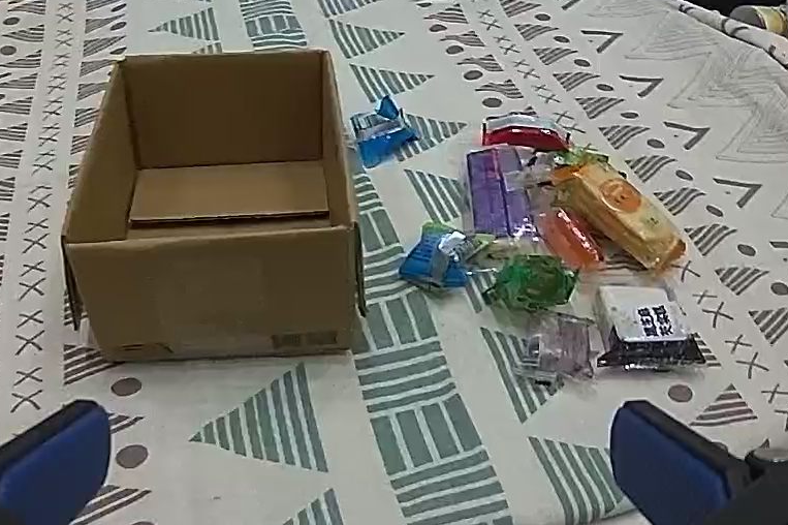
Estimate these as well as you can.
Question: To widen the gap between the purple packet at (498, 189) and the black-and-white packet at (640, 329) by nudging only the black-and-white packet at (640, 329), which side of the black-and-white packet at (640, 329) do you touch, left or right, in the camera's view?
Answer: Left.

Question: An arm moving in from the image's left side grabs the first object it reaches horizontally. Which is it, the black-and-white packet at (640, 329) or the purple packet at (498, 189)?
Answer: The purple packet.

